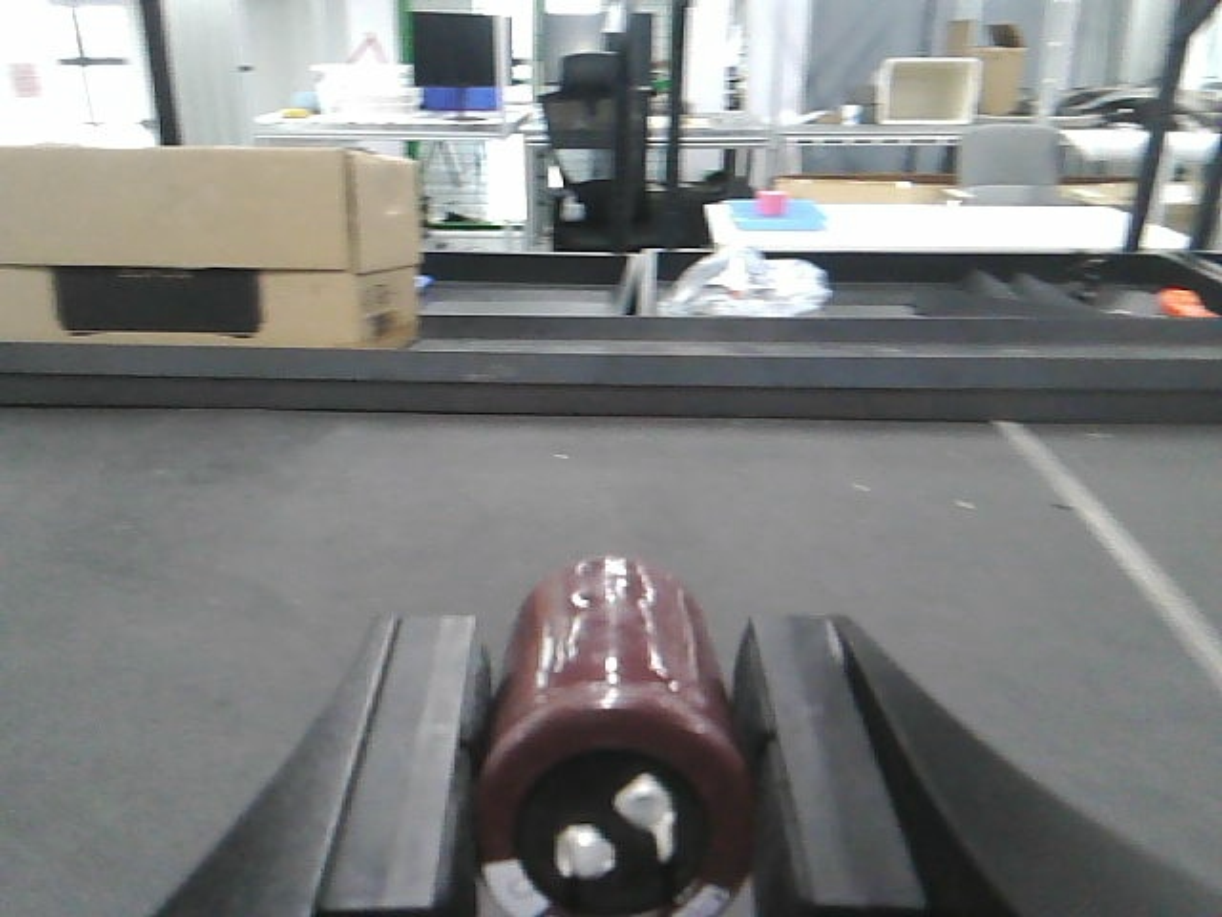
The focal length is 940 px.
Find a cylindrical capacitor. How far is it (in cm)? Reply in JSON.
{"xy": [611, 736], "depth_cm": 9.1}
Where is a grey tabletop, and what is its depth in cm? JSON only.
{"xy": [230, 572], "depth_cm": 76.7}
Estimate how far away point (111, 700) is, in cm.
62.7
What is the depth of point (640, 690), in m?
0.093
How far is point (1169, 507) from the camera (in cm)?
85.7
